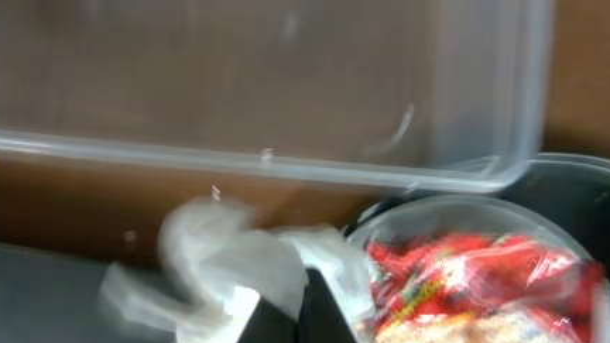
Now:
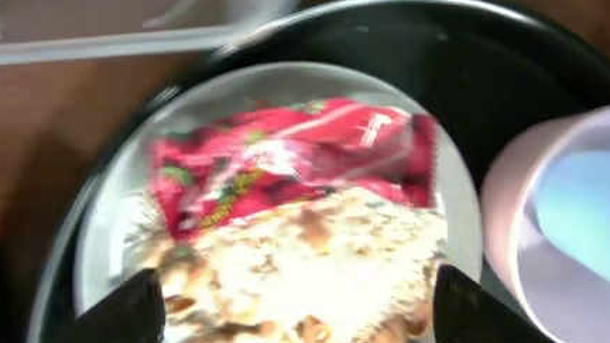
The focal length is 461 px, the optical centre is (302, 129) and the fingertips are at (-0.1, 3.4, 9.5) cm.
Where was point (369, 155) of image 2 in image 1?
[537, 288]
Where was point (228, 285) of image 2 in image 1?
out of view
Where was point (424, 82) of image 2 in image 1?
[586, 233]
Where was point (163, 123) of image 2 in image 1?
[374, 228]
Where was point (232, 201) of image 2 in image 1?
[417, 303]
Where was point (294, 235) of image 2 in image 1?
out of view
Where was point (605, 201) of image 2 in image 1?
out of view
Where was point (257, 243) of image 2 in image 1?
out of view
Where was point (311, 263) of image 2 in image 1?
out of view
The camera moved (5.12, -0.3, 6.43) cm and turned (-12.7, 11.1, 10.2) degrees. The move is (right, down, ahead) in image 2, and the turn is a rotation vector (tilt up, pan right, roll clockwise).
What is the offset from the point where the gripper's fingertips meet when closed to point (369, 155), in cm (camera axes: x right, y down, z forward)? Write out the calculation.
Same point in image 1: (537, 288)
Lens distortion: small
Without the rotation = (537, 288) rotated by (12.7, -11.1, -10.2) degrees = (440, 142)
Disparity in x = 440 − 369 = 71 px
Pixels from centre = 440 − 302 = 138 px
Depth = (focal length × move right − pixels from centre × move ahead) / disparity = (461 × 5.12 − 138 × 6.43) / 71 = (2360.32 − 887.34) / 71 = 1472.98 / 71 = 20.7 cm
Right of the camera = (x − centre x) × depth / focal length = (369 − 302) × 20.7 / 461 = 3.0 cm
Down from the camera = (y − centre y) × depth / focal length = (155 − 129) × 20.7 / 461 = 1.2 cm
Offset = (right, down, depth) − fingertips = (3.0, 1.2, 20.7) − (-0.1, 3.4, 9.5) = (3.1, -2.2, 11.2) cm
If I closed now, would that point be between the fingertips? no
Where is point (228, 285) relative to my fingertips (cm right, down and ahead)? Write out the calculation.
Same point in image 1: out of view, so can't triangulate
Estimated depth ≈ 20.2 cm
Right of the camera = (x − centre x) × depth / focal length = (228 − 302) × 20.2 / 461 = -3.2 cm
Down from the camera = (y − centre y) × depth / focal length = (285 − 129) × 20.2 / 461 = 6.8 cm
Offset = (right, down, depth) − fingertips = (-3.2, 6.8, 20.2) − (-0.1, 3.4, 9.5) = (-3.1, 3.4, 10.7) cm
If I closed now, would that point be between the fingertips? no
